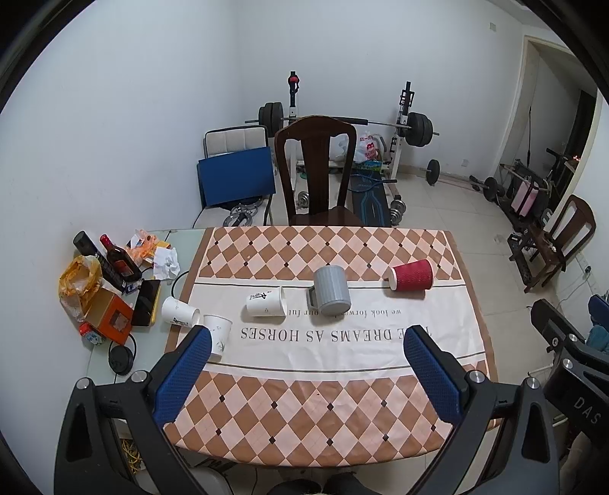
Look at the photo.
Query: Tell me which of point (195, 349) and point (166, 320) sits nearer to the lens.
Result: point (195, 349)
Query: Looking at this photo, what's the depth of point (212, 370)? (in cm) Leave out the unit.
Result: 46.1
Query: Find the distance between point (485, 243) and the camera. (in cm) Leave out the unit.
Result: 165.7
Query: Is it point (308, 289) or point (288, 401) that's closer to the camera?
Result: point (288, 401)
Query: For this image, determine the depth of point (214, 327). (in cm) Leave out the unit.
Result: 46.8
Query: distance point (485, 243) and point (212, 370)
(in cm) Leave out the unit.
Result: 222.2
